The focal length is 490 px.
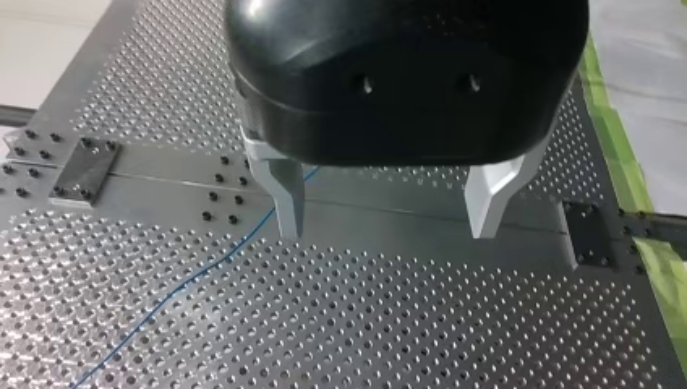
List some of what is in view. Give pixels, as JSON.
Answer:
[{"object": "blue cable", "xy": [200, 273]}]

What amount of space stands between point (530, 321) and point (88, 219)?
507 mm

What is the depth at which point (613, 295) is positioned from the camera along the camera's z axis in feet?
1.90

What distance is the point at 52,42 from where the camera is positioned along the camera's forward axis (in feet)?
5.88

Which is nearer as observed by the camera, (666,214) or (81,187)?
(81,187)

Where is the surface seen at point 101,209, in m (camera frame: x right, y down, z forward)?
(-0.284, 0.000, 0.566)

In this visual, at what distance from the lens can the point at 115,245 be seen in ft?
1.78

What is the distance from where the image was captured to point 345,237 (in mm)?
584

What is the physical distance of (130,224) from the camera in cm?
56.0

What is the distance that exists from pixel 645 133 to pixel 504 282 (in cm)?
39.7

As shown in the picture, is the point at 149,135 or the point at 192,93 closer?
the point at 149,135

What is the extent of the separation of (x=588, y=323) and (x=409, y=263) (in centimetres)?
21.0

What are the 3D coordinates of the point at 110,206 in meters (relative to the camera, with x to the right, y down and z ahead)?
(-0.275, -0.004, 0.571)

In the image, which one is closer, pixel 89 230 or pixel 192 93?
pixel 89 230

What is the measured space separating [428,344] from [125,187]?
1.297 ft

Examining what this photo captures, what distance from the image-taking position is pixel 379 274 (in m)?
0.56

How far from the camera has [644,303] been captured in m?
0.58

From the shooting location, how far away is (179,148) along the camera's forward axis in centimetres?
63.7
